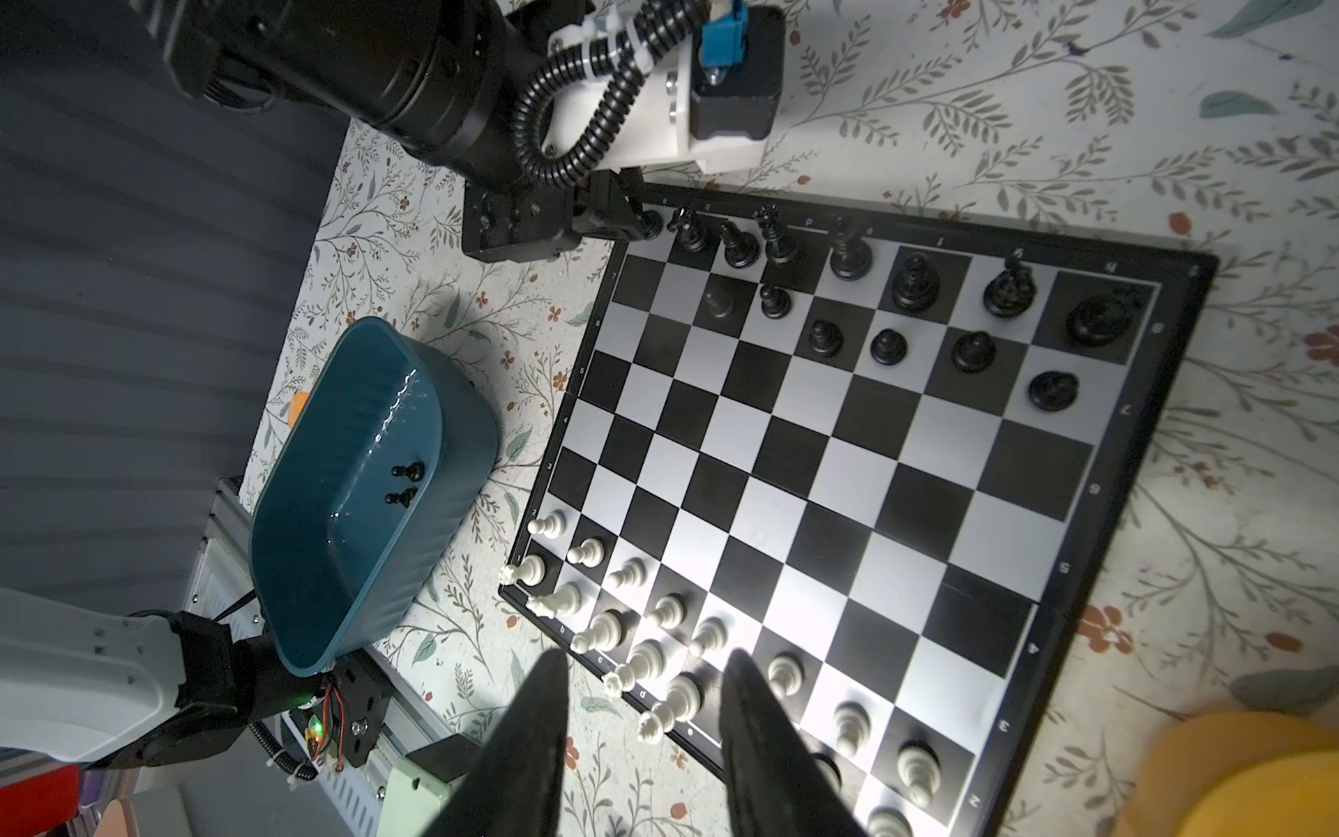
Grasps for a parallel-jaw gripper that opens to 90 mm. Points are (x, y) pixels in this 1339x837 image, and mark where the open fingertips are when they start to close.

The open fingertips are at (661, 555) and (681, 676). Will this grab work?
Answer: No

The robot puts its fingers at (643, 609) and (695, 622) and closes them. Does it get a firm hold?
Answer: Yes

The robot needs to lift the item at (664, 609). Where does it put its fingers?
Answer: [[644, 614], [694, 610]]

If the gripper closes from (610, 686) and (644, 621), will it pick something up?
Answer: No

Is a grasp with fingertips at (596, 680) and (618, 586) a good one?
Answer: Yes

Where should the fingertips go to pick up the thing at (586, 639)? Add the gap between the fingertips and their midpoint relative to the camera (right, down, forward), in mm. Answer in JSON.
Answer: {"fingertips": [[589, 663], [621, 600]], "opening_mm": 42, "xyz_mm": [-25, 124, 275]}

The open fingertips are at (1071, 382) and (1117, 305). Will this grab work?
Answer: No

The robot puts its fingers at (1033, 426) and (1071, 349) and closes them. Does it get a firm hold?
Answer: Yes

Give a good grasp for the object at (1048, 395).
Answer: [[1016, 418], [1091, 364]]

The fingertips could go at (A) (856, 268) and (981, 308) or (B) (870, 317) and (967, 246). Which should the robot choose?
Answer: B

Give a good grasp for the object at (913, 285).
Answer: [[904, 322], [926, 250]]

